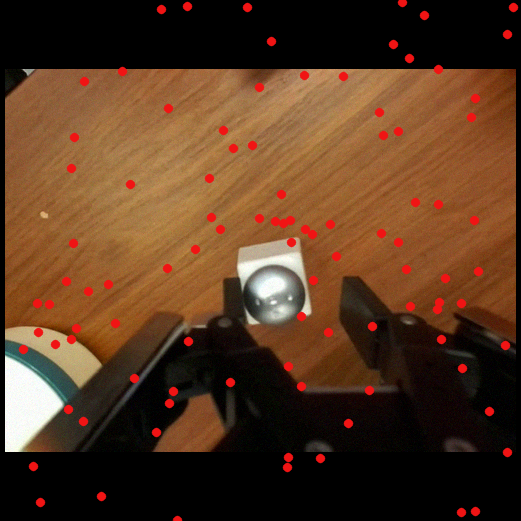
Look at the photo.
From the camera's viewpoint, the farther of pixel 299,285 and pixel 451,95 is pixel 451,95.
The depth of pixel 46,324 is 25.3 centimetres.
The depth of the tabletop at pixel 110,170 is 24.2 centimetres.
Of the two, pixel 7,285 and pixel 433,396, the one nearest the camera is pixel 433,396.
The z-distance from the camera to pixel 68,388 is 19.7 centimetres.
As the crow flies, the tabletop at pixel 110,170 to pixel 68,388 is 13.2 centimetres.
